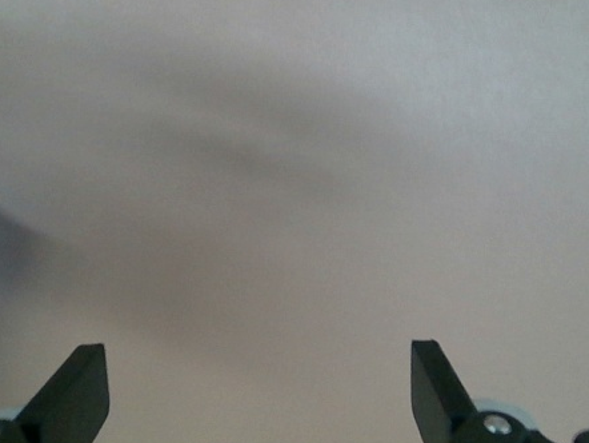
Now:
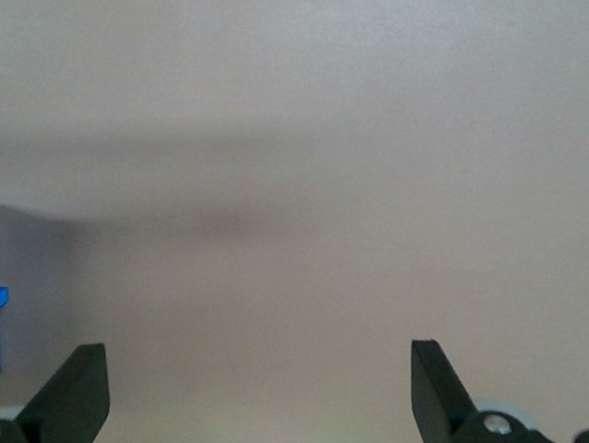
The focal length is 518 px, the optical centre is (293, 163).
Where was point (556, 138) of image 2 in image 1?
[572, 334]
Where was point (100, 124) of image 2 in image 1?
[91, 144]
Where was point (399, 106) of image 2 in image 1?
[412, 239]
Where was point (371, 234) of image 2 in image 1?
[334, 358]
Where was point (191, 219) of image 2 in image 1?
[152, 273]
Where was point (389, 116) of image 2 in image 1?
[397, 246]
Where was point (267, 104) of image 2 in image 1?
[271, 187]
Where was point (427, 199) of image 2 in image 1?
[407, 345]
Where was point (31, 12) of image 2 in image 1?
[58, 4]
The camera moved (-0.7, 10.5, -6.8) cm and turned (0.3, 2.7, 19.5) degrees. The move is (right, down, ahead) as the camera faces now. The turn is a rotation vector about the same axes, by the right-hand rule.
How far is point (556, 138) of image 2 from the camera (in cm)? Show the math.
Same point in image 1: (572, 334)
Lens distortion: small
Without the rotation = (572, 334) rotated by (-0.3, -2.7, -19.5) degrees = (582, 236)
Disparity in y = 236 - 138 = 98 px
Pixels from centre = 236 - 163 = 73 px
Depth = (focal length * move down - pixels from centre * move ahead) / disparity = (518 * 10.5 - 73 * (-6.8)) / 98 = (5439 - (-496.4)) / 98 = 5935.4 / 98 = 60.6 cm
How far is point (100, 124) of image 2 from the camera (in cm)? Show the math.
Same point in image 1: (91, 144)
Lens distortion: small
Without the rotation = (91, 144) rotated by (-0.3, -2.7, -19.5) degrees = (69, 220)
Disparity in y = 220 - 124 = 96 px
Pixels from centre = 220 - 163 = 57 px
Depth = (focal length * move down - pixels from centre * move ahead) / disparity = (518 * 10.5 - 57 * (-6.8)) / 96 = (5439 - (-387.6)) / 96 = 5826.6 / 96 = 60.7 cm
